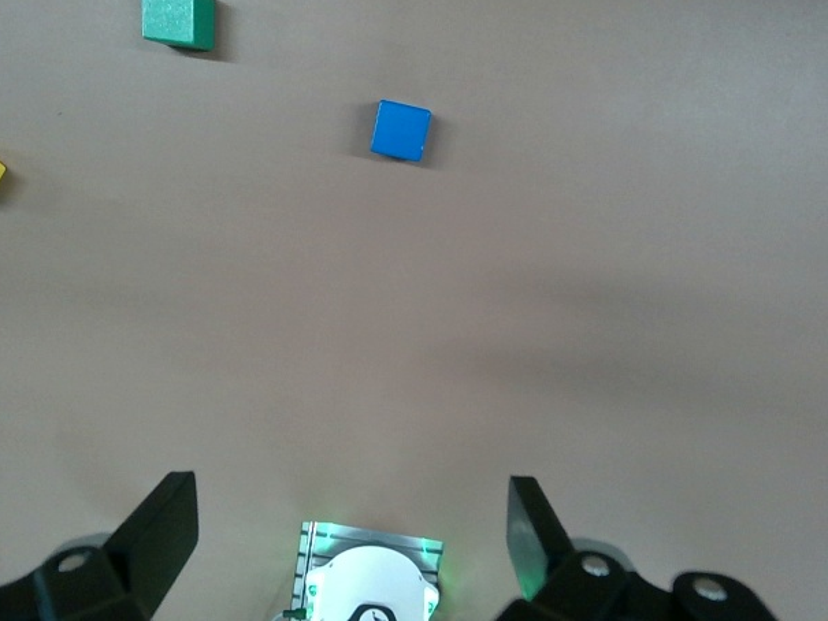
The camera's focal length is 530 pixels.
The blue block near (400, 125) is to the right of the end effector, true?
Yes
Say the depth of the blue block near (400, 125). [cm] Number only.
50.6
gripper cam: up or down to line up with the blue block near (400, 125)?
up
